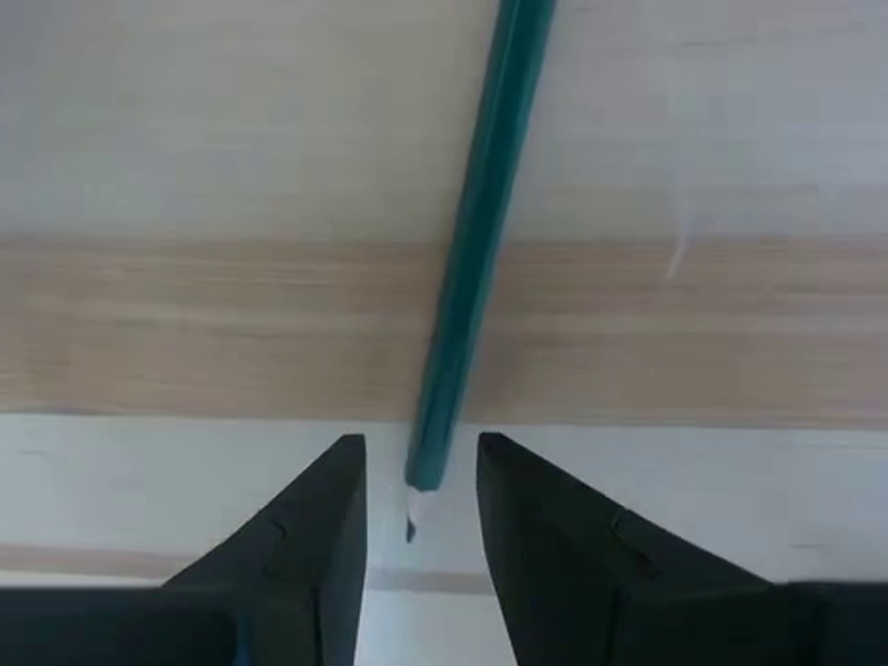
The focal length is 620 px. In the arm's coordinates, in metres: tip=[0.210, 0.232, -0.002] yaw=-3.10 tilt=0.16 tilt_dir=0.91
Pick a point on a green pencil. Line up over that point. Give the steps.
Green pencil: pixel (481, 228)
Where the gripper would land: (422, 435)
Offset right in the image ≈ 0.008 m
Offset up in the image ≈ 0.039 m
Image right, in the arm's axes = (cos(yaw), sin(yaw)) = (cos(-3.10), sin(-3.10)) = (-0.999, -0.042)
Image up, in the arm's axes = (-sin(yaw), cos(yaw)) = (0.042, -0.999)
Move = offset right × image right + offset up × image up = 0.008 × (-0.999, -0.042) + 0.039 × (0.042, -0.999) = (-0.006, -0.039) m
New position = tip + move = (0.210, 0.232) + (-0.006, -0.039) = (0.204, 0.193) m
Distance to move = √((-0.006)² + (-0.039)²) = 0.039 m
Already lined up (within 0.02 m)? 0.039 ≥ 0.02, so no
